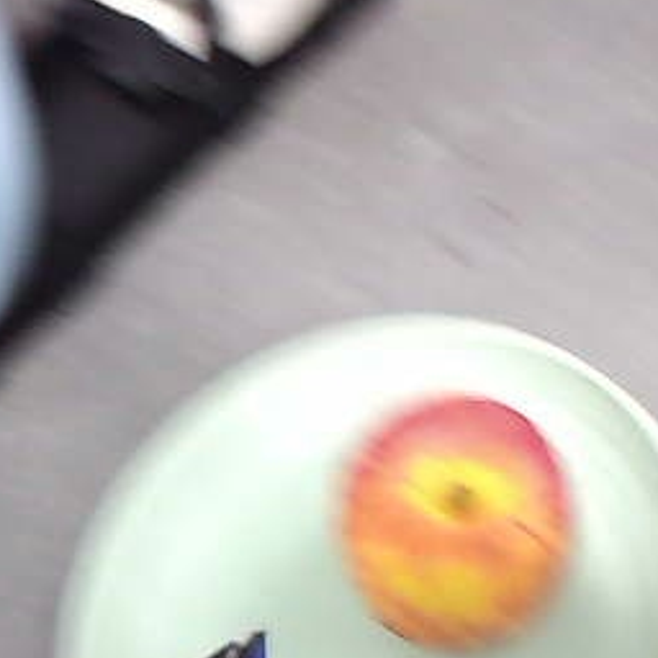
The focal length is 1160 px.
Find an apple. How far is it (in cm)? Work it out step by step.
Location: (456, 523)
Edge pixels: (457, 397), (457, 649)
Apparent size = 649 − 397 = 252 px
Physical size ≈ 7.1 cm
Depth = focal length × physical size ÷ apparent size = 1160 × 7.1 ÷ 252 = 32.7 cm
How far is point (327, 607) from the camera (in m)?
0.383
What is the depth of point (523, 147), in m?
0.458
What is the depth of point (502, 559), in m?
0.315
